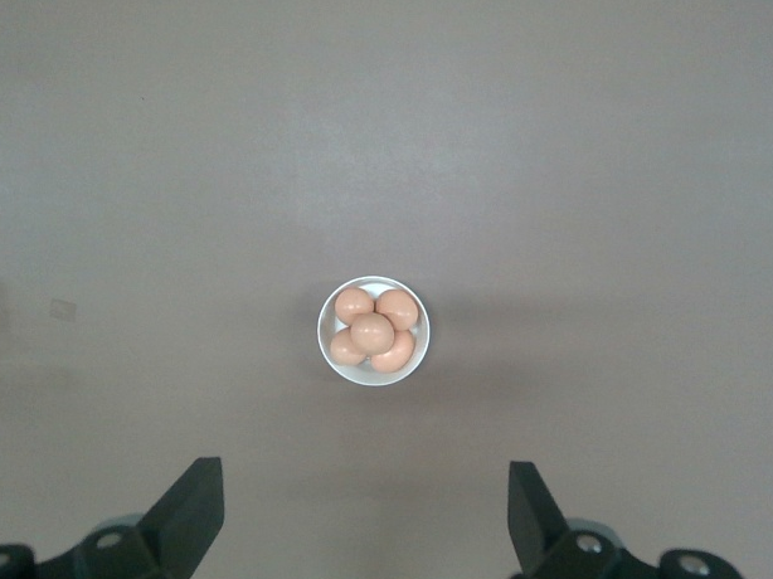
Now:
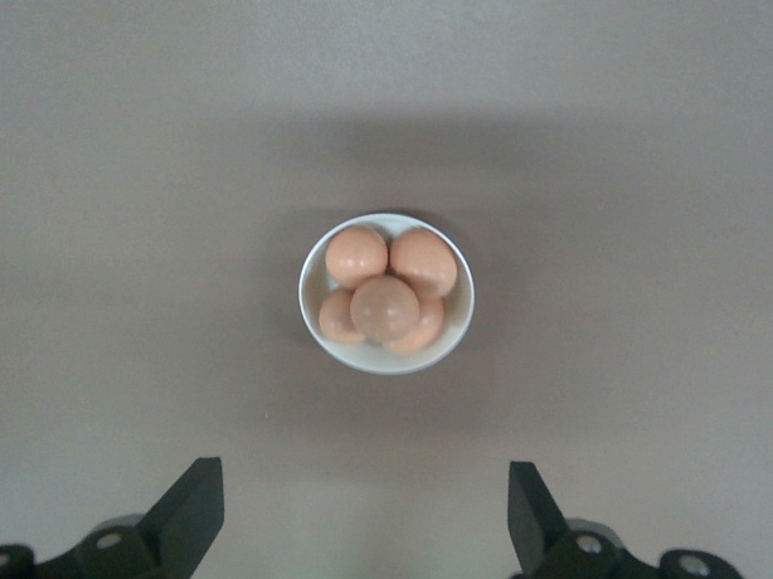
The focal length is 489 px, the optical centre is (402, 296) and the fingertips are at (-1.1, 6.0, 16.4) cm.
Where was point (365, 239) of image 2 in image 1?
[360, 294]
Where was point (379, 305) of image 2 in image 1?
[368, 326]
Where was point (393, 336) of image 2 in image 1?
[377, 349]
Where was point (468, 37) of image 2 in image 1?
[417, 178]
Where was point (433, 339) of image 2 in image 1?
[405, 361]
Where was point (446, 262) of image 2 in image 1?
[410, 306]
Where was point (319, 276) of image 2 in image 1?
[331, 319]
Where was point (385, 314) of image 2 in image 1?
[372, 332]
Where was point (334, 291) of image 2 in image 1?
[340, 331]
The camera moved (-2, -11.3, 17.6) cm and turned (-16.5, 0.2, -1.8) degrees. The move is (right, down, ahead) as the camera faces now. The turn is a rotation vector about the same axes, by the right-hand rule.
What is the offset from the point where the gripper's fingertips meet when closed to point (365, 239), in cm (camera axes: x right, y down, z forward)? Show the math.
In image 1: (360, 294)
Lens distortion: small
With the camera's turn undone = (360, 294) rotated by (16.5, -0.2, 1.8) degrees = (359, 148)
Shift in y = 148 - 239 = -91 px
Pixels from centre = 148 - 296 = -148 px
Depth = (focal length * move down - pixels from centre * move ahead) / shift = (489 * (-11.3) - (-148) * 17.6) / (-91) = (-5525.7 - (-2604.8)) / (-91) = -2920.9 / (-91) = 32.1 cm
Right of the camera = (x - centre x) * depth / focal length = (365 - 402) * 32.1 / 489 = -2.4 cm
Down from the camera = (y - centre y) * depth / focal length = (239 - 296) * 32.1 / 489 = -3.7 cm
Offset = (right, down, depth) - fingertips = (-2.4, -3.7, 32.1) - (-1.1, 6.0, 16.4) = (-1.3, -9.7, 15.7) cm
Between the fingers? no
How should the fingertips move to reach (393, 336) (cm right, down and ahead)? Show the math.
In image 1: (377, 349)
Lens distortion: small
With the camera's turn undone = (377, 349) rotated by (16.5, -0.2, 1.8) degrees = (376, 206)
Shift in y = 206 - 336 = -130 px
Pixels from centre = 206 - 296 = -90 px
Depth = (focal length * move down - pixels from centre * move ahead) / shift = (489 * (-11.3) - (-90) * 17.6) / (-130) = (-5525.7 - (-1584)) / (-130) = -3941.7 / (-130) = 30.3 cm
Right of the camera = (x - centre x) * depth / focal length = (393 - 402) * 30.3 / 489 = -0.6 cm
Down from the camera = (y - centre y) * depth / focal length = (336 - 296) * 30.3 / 489 = 2.5 cm
Offset = (right, down, depth) - fingertips = (-0.6, 2.5, 30.3) - (-1.1, 6.0, 16.4) = (0.5, -3.5, 13.9) cm
Between the fingers? no
